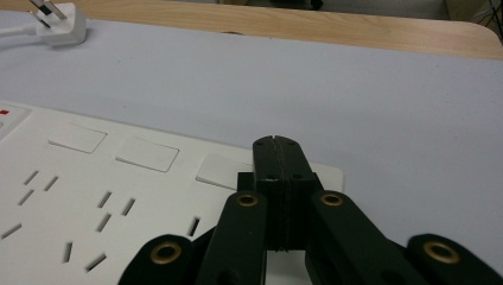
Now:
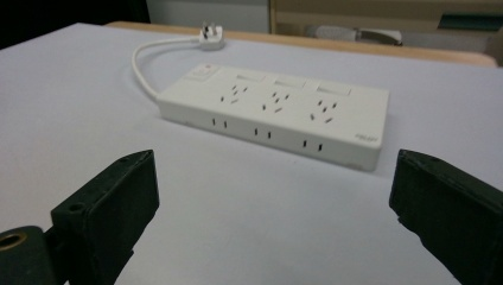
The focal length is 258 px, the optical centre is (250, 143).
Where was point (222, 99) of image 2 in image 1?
out of view
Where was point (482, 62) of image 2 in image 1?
[482, 42]
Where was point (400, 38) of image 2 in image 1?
out of view
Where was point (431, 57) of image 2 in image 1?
[407, 33]
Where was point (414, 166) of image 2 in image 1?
on the gripper
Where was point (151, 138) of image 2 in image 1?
out of view
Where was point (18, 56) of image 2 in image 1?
out of view
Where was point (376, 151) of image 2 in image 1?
out of view
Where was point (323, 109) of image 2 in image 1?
hidden
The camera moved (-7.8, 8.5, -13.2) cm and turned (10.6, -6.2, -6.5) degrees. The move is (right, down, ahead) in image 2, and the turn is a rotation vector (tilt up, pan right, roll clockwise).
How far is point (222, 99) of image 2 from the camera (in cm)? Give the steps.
Match in image 1: out of view, so can't triangulate
Estimated depth ≈ 24.9 cm
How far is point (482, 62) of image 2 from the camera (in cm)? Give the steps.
Match in image 1: (482, 42)
Lens distortion: small
With the camera's turn undone = (482, 42) rotated by (-10.6, 6.2, 6.5) degrees = (533, 115)
Parallax in y = 115 − 62 = 53 px
Pixels from centre = 115 − 143 = -28 px
Depth = (focal length × move down − pixels from centre × move ahead) ÷ parallax = (258 × 8.5 − (-28) × (-13.2)) ÷ 53 = (2193 − 369.6) ÷ 53 = 1823.4 ÷ 53 = 34.4 cm
